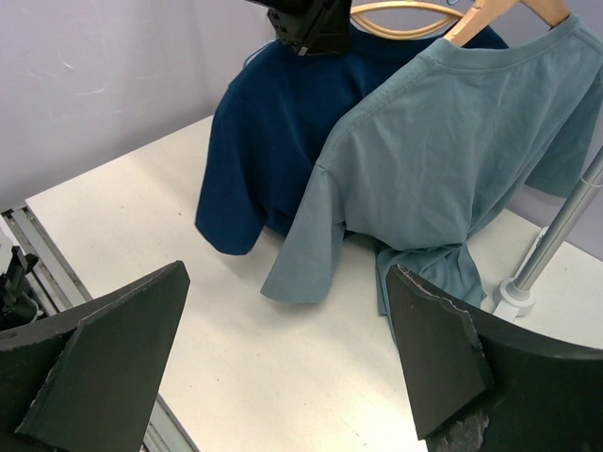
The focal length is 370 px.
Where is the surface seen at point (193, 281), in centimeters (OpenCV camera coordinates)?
(-18.3, 8.4, 62.4)

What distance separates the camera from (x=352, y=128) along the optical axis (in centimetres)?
42.0

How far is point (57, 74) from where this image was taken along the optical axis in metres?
0.696

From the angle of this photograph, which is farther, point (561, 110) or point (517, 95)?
point (561, 110)

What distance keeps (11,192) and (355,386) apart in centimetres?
77.4

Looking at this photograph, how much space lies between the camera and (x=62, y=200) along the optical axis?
29.43 inches

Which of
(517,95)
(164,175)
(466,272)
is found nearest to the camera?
(517,95)

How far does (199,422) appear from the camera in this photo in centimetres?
48.0

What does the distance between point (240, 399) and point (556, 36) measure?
598 millimetres

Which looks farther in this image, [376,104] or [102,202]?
[102,202]

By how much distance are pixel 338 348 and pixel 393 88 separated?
1.204 ft

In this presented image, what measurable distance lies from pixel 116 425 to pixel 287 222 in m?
0.470

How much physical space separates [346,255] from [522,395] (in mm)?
605

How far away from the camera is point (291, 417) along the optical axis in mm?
486

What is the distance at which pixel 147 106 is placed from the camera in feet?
2.823

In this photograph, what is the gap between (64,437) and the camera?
75 mm

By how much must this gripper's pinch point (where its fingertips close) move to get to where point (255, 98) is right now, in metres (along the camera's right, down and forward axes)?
(-0.045, -0.165, 0.261)

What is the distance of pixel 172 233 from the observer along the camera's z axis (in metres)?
0.693

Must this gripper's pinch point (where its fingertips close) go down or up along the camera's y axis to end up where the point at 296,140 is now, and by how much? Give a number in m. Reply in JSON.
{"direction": "up", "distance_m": 0.127}

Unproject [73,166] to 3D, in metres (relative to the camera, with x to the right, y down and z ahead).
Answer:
(-0.507, -0.146, 0.814)

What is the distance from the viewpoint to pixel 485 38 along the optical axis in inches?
16.21

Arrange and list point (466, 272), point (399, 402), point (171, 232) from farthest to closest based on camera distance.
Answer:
point (171, 232)
point (466, 272)
point (399, 402)

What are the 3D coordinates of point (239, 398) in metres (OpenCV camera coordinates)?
(-0.085, 0.228, 0.500)

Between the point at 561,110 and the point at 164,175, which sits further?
the point at 164,175

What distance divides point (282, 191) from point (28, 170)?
1.968ft

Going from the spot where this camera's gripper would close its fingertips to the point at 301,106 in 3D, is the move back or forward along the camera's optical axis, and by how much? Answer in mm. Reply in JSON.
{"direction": "forward", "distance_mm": 283}

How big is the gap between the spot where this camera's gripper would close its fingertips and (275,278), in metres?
0.387
